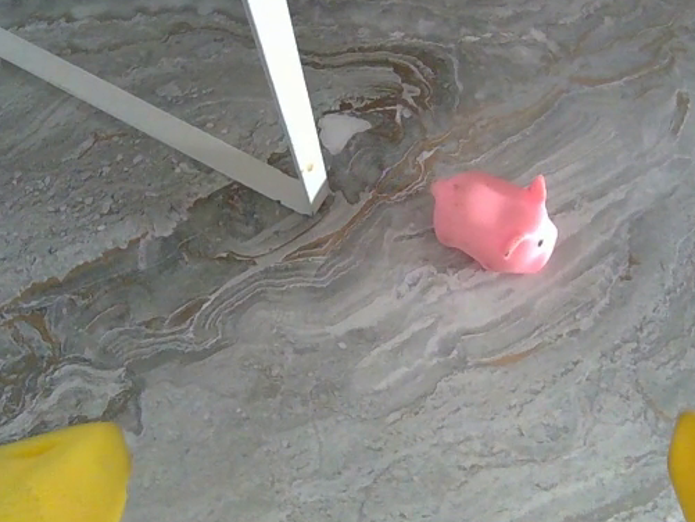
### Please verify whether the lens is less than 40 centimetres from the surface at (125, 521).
yes

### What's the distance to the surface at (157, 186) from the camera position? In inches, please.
Maybe 8.6 inches.

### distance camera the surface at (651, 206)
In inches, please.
Maybe 8.3 inches.

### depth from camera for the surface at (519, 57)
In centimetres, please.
Around 23.8 centimetres.

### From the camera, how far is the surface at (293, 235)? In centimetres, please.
Depth: 21.1 centimetres.

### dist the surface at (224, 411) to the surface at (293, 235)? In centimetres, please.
approx 6.8 centimetres

